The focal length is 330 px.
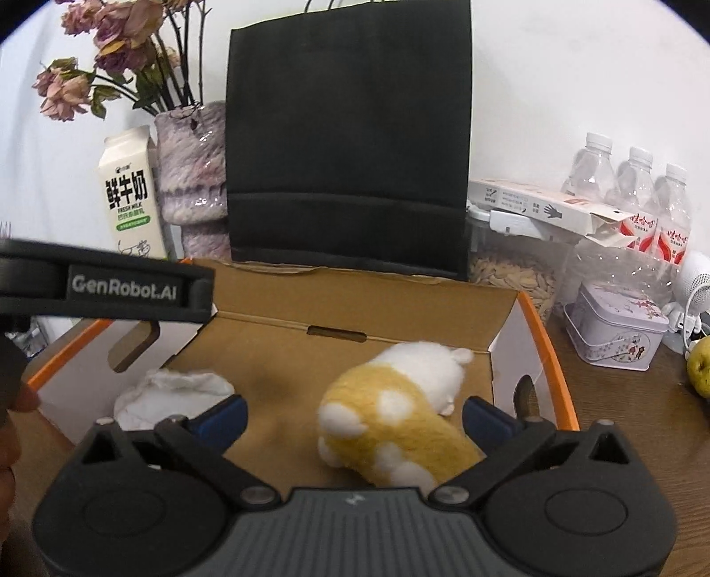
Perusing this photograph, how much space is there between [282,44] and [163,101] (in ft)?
0.593

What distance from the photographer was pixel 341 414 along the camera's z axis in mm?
169

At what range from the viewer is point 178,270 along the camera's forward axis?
0.344ft

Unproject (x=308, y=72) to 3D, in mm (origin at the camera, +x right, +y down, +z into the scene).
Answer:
(-46, -235, 246)

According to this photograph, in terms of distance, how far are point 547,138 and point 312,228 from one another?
11.71 inches

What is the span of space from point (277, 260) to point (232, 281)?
0.058m

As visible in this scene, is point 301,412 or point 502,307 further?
point 502,307

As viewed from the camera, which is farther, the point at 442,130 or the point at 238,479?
the point at 442,130

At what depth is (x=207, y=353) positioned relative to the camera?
29.6 cm

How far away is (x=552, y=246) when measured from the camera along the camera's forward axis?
27.0 cm

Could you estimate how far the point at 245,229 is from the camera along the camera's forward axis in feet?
1.148

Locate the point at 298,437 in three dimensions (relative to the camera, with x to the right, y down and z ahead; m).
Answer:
(-0.040, 0.082, 0.220)

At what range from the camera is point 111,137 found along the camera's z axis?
30.3cm

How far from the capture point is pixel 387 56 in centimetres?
21.8

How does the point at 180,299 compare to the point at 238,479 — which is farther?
the point at 180,299

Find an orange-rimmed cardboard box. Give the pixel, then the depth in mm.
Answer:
[530,319], 224 mm

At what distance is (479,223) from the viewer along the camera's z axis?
279 mm

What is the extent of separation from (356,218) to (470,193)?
116mm

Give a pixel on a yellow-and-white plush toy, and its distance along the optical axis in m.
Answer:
[399, 412], 0.166 m
